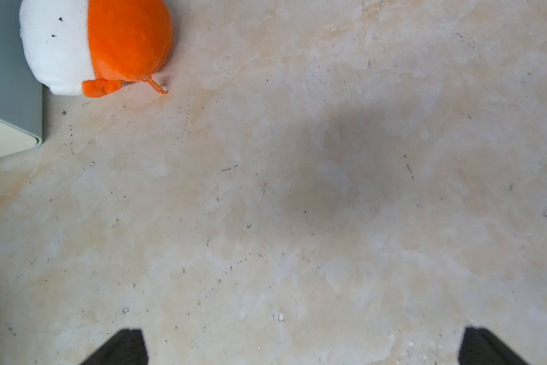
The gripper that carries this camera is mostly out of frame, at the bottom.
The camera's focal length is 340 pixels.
Input: Lateral shift needed to align the end effector with the orange-and-white plush? (in centimetres) Format: JSON Count right as positive.
Output: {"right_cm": -12.6}
Input: How much more must the gripper move forward for its fingers to be level with the orange-and-white plush? (in centimetres) Format: JSON
Output: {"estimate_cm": 17.0}
Input: The orange-and-white plush relative to the end effector axis, up/down, as seen from the wrist camera? (in centimetres) Format: JSON Count up as positive.
Output: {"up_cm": 6.7}
